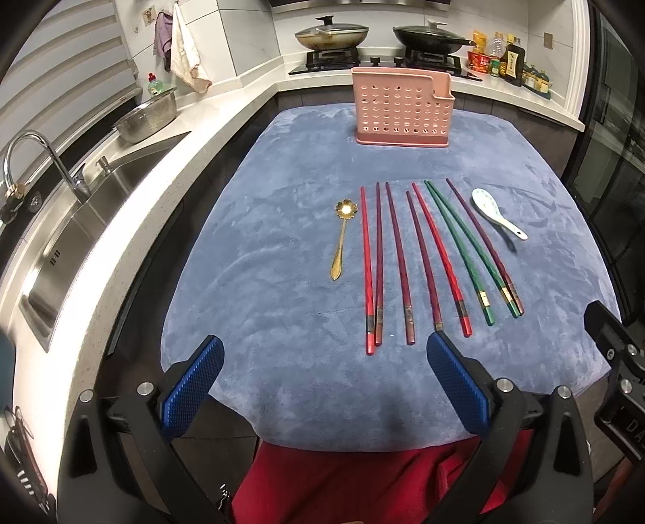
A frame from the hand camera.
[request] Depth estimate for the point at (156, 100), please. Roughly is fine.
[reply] About 0.54 metres.
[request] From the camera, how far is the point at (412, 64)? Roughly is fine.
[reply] About 0.73 metres.
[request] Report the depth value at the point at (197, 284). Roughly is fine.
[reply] About 0.30 metres.
